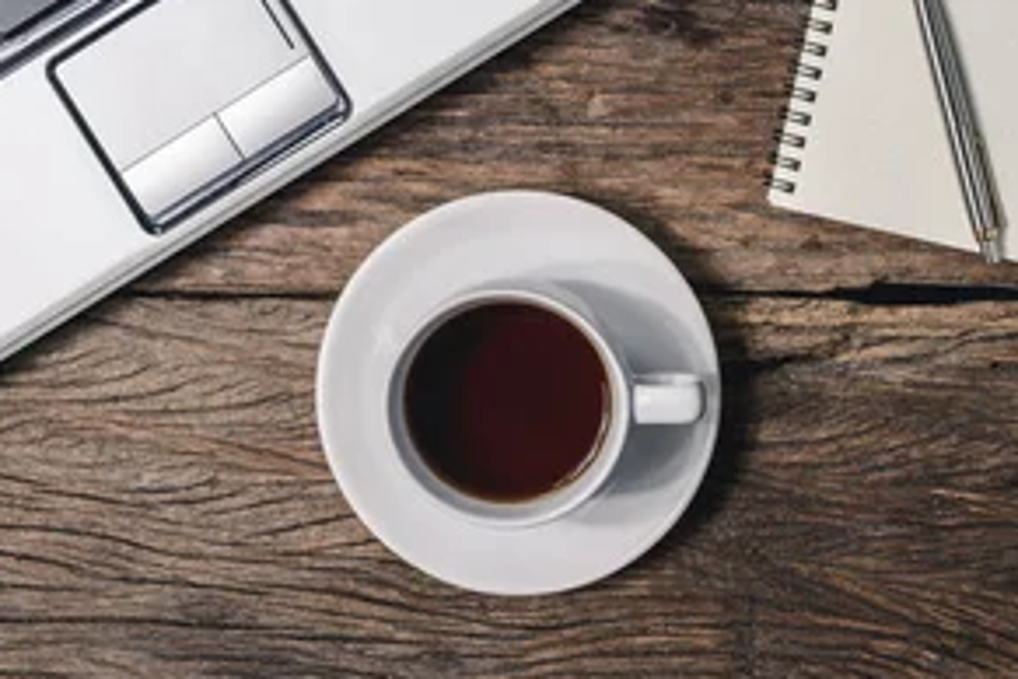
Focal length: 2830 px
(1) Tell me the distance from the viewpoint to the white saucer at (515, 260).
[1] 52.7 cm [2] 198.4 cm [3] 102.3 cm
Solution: 3
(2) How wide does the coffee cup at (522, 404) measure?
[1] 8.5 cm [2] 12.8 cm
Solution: 1
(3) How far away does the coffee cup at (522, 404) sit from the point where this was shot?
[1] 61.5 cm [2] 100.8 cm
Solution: 2
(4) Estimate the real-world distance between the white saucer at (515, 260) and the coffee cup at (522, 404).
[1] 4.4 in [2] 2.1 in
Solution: 2
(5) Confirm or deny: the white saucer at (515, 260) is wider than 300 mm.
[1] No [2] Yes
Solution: 1
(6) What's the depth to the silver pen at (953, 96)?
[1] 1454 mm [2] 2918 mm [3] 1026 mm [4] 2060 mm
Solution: 3
